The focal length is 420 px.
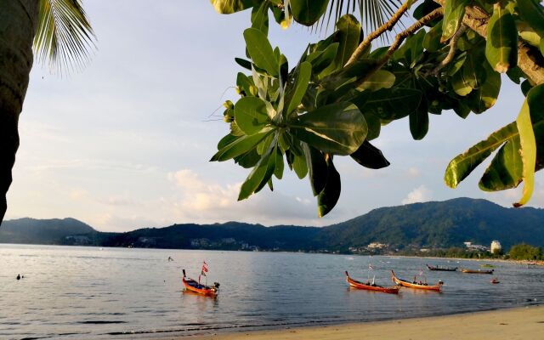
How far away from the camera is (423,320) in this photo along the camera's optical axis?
23359 mm

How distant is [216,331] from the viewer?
22016mm

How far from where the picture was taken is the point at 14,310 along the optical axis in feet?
95.6

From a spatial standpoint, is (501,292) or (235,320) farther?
(501,292)

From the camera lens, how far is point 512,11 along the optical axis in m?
0.74

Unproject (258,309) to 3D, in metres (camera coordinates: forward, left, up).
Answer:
(31.44, 1.00, -10.58)

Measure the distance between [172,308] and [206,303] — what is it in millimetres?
3760

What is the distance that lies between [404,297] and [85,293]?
2960cm

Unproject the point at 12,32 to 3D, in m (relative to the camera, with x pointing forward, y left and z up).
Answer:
(0.79, 0.49, 0.26)

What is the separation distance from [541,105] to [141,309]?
3300cm

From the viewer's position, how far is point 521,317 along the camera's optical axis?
22.5 meters

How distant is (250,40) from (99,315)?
1205 inches

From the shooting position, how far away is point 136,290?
43.5 m

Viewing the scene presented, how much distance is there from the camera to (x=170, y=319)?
2603cm

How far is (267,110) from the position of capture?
0.77 meters

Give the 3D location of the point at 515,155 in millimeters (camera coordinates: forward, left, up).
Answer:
(726, -425, 24)

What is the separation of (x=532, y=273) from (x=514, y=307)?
5862 centimetres

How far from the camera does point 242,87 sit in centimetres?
108

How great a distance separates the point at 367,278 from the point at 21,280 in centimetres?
4916

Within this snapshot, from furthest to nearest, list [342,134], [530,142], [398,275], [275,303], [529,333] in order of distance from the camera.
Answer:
[398,275], [275,303], [529,333], [342,134], [530,142]

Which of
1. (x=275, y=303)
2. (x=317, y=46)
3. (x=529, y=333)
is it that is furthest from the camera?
(x=275, y=303)

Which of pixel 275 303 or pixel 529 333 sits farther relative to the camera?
pixel 275 303

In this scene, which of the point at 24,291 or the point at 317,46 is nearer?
the point at 317,46
